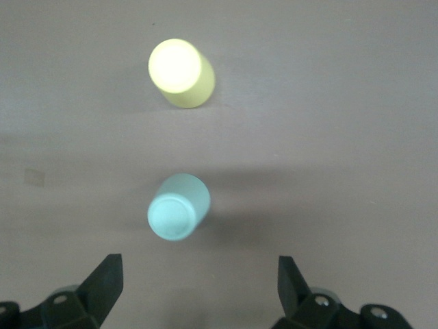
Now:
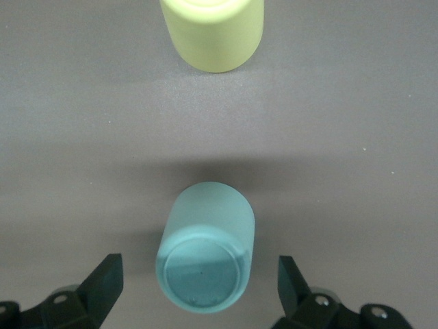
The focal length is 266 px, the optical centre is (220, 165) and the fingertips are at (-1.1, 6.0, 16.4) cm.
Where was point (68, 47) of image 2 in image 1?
[99, 90]
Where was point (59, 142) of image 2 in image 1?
[90, 149]
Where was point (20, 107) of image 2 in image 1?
[68, 126]
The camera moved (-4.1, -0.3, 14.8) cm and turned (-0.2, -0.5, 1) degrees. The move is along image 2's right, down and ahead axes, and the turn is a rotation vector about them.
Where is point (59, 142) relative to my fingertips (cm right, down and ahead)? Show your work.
Same point in image 1: (90, 149)
Lens distortion: small
Corrected for the turn = (90, 149) rotated by (0.2, 0.5, -1) degrees = (93, 150)
Shift in x = 93 - 59 = 34 px
Pixels from centre = 93 - 220 = -127 px
Depth = (focal length * move right - pixels from centre * move ahead) / shift = (266 * (-4.1) - (-127) * 14.8) / 34 = (-1090.6 - (-1879.6)) / 34 = 789 / 34 = 23.2 cm
Right of the camera ~ -14.3 cm
Down from the camera ~ -2.0 cm
Offset = (right, down, depth) - fingertips = (-14.3, -2.0, 23.2) - (-1.1, 6.0, 16.4) = (-13.2, -8.0, 6.8) cm
Between the fingers? no
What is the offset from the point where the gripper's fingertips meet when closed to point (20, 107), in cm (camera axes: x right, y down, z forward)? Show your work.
Same point in image 1: (68, 126)
Lens distortion: small
Corrected for the turn = (68, 126) rotated by (0.2, 0.5, -1) degrees = (70, 128)
Shift in x = 70 - 20 = 50 px
Pixels from centre = 70 - 220 = -150 px
Depth = (focal length * move right - pixels from centre * move ahead) / shift = (266 * (-4.1) - (-150) * 14.8) / 50 = (-1090.6 - (-2220)) / 50 = 1129.4 / 50 = 22.6 cm
Right of the camera ~ -17.2 cm
Down from the camera ~ -5.0 cm
Offset = (right, down, depth) - fingertips = (-17.2, -5.0, 22.6) - (-1.1, 6.0, 16.4) = (-16.1, -11.0, 6.2) cm
Between the fingers? no
